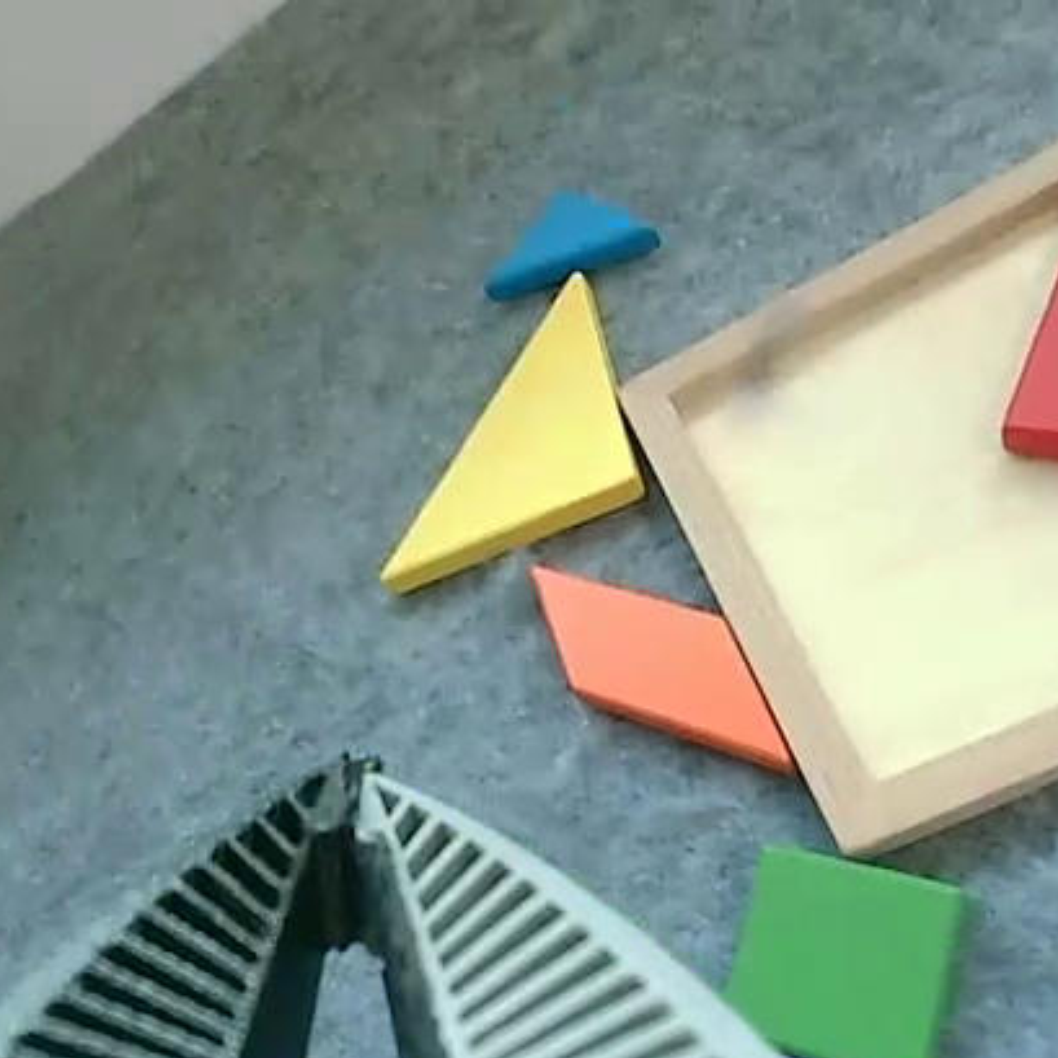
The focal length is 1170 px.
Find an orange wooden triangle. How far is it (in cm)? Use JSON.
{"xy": [655, 660], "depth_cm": 24.4}
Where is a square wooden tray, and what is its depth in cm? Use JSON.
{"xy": [966, 619], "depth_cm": 22.5}
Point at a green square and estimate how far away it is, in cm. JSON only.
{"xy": [844, 958], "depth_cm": 20.3}
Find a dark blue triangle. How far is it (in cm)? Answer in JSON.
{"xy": [580, 234], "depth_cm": 30.6}
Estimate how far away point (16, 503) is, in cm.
38.7
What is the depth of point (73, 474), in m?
0.38
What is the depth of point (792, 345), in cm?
26.6
